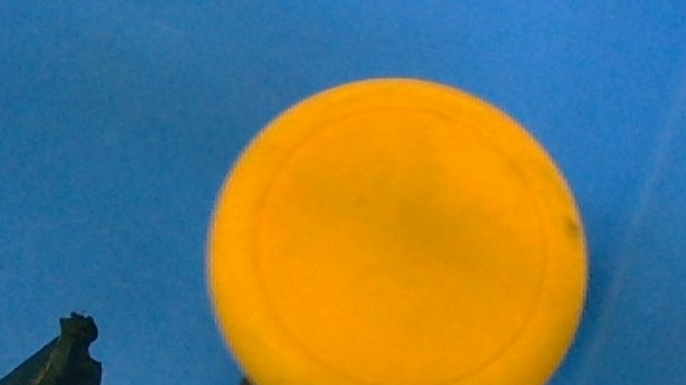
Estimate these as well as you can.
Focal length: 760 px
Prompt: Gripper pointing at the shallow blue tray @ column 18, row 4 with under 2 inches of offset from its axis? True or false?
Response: false

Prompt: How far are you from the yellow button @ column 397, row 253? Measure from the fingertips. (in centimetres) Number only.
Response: 3

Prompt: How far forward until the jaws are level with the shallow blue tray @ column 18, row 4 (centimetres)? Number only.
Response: 9

